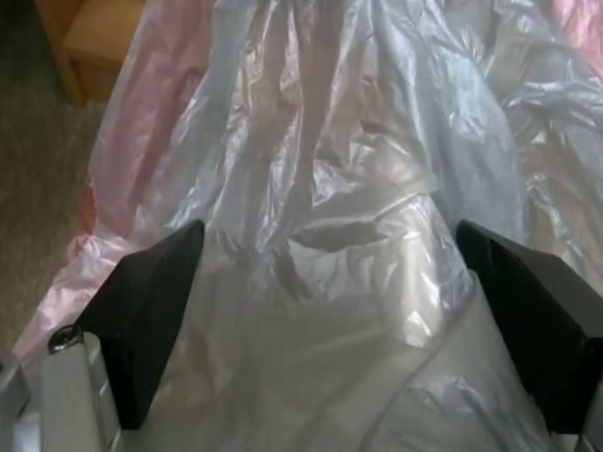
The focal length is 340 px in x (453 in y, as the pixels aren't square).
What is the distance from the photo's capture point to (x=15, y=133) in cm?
35.6

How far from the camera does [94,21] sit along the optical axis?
1.168ft

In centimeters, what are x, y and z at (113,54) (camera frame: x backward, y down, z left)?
(-35.1, -13.3, 19.4)

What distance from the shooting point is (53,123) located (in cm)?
36.9

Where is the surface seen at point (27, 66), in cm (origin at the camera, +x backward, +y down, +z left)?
(-38.5, -13.6, 31.1)

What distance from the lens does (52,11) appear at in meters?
0.314

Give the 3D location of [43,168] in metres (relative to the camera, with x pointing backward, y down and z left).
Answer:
(-0.351, -0.045, 0.267)

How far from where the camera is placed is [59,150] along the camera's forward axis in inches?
14.26

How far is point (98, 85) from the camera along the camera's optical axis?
1.238ft

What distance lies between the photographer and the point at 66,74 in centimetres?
35.6

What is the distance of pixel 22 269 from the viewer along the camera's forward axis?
1.039 feet

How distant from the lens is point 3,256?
316 millimetres
